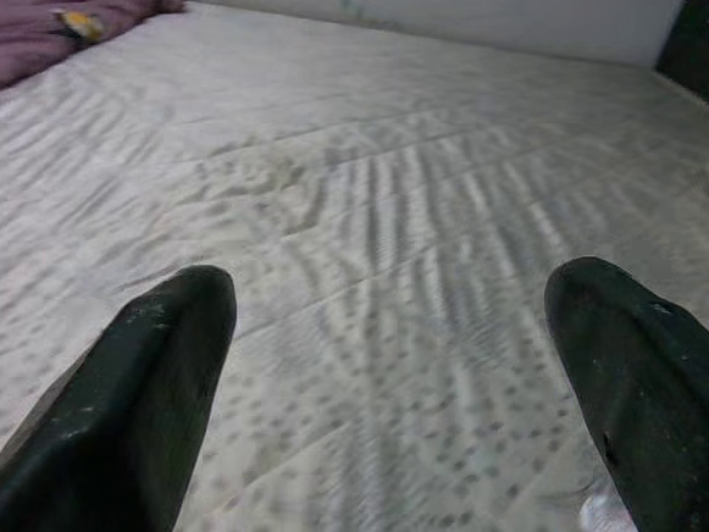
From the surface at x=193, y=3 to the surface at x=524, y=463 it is 1.286 metres.
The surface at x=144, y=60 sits 0.834 metres from the camera.
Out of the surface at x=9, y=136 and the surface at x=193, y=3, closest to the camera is the surface at x=9, y=136.
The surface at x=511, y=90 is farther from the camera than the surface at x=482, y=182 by 0.343 metres.
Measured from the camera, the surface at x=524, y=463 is 0.309 metres away.
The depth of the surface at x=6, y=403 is 0.304 metres.
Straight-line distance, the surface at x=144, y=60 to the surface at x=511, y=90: 0.677 metres.
